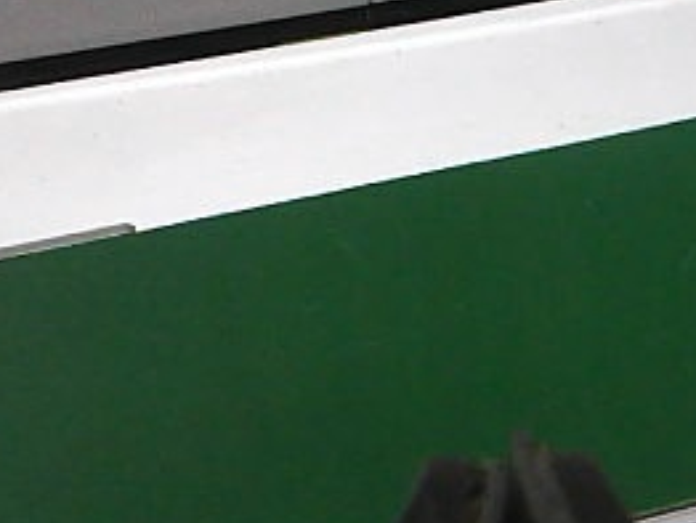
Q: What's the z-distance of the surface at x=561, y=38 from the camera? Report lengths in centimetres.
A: Depth: 59.8 cm.
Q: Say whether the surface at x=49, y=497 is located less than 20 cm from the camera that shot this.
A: no
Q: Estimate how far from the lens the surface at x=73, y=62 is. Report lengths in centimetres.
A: It's roughly 61.8 cm from the lens.
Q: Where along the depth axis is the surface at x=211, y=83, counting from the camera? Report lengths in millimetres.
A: About 603 mm.
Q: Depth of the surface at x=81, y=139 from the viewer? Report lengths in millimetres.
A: Around 584 mm.
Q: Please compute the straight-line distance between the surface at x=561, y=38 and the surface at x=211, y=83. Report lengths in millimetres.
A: Straight line: 162 mm.
